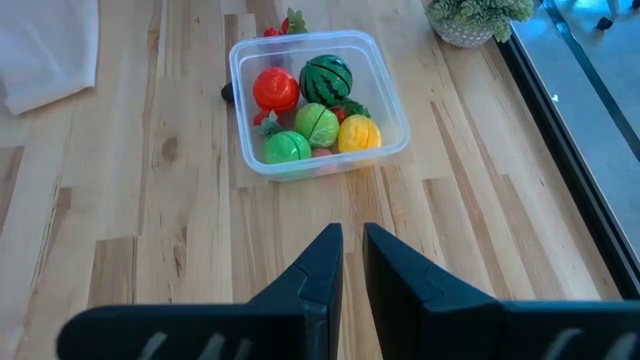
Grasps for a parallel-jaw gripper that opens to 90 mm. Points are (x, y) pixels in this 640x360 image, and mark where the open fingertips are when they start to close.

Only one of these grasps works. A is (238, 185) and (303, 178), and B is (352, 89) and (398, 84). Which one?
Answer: B

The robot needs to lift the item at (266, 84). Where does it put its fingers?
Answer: [[338, 93], [395, 80]]

